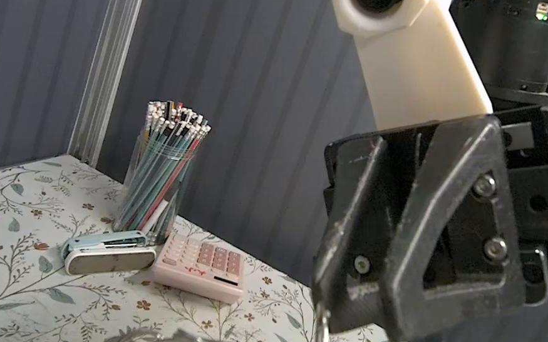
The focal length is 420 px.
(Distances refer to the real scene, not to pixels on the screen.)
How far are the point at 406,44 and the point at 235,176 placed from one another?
0.62m

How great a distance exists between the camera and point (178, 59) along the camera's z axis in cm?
76.5

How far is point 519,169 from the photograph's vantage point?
16.0 cm

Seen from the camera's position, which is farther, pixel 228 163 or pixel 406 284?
pixel 228 163

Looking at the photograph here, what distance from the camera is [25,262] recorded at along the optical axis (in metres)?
0.54

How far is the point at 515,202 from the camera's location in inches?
6.38

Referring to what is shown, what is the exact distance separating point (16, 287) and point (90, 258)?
0.07 metres

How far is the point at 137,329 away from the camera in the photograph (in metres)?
0.51

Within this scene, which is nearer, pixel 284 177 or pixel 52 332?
pixel 52 332

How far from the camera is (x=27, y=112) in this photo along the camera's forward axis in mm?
727

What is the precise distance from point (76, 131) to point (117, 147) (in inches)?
3.06

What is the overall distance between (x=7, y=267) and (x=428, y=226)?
1.779ft

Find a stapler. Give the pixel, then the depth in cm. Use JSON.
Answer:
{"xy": [108, 254], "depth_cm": 56.5}

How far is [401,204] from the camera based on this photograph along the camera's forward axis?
17.4 centimetres

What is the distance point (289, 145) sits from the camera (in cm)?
72.4

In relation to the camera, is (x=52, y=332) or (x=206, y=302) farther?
(x=206, y=302)

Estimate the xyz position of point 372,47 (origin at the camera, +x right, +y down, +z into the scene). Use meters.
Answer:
(0.041, -0.048, 0.167)

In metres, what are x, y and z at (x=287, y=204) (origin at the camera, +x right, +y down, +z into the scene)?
(0.029, 0.051, 0.746)
